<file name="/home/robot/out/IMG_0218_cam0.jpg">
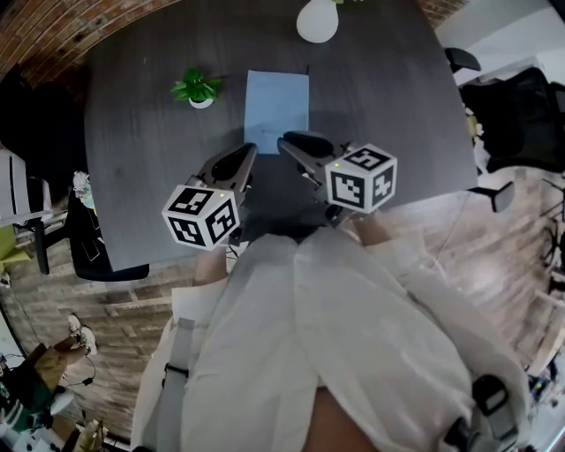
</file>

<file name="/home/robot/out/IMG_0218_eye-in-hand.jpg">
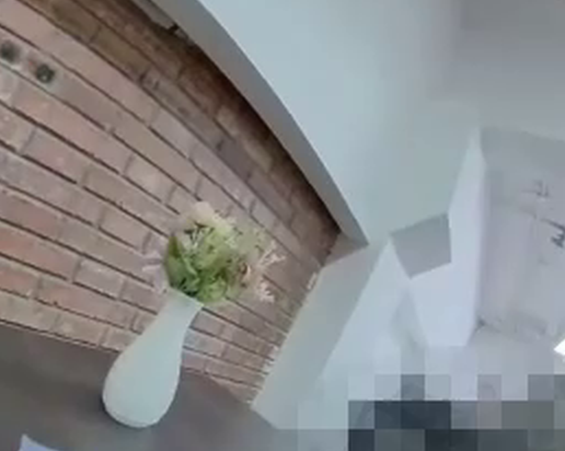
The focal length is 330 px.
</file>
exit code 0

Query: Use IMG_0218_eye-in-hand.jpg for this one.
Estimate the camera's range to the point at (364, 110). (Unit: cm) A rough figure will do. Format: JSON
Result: {"answer_cm": 110}
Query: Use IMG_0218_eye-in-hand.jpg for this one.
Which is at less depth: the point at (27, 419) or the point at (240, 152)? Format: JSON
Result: {"answer": "point at (27, 419)"}
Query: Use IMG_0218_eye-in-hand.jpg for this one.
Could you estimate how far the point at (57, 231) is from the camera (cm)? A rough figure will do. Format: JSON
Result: {"answer_cm": 56}
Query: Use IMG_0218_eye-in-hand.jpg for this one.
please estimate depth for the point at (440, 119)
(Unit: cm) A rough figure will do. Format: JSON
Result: {"answer_cm": 145}
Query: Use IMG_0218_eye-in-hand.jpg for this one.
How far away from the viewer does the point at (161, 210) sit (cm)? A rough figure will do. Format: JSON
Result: {"answer_cm": 75}
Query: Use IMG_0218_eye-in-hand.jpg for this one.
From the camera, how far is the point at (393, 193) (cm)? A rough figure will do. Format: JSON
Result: {"answer_cm": 136}
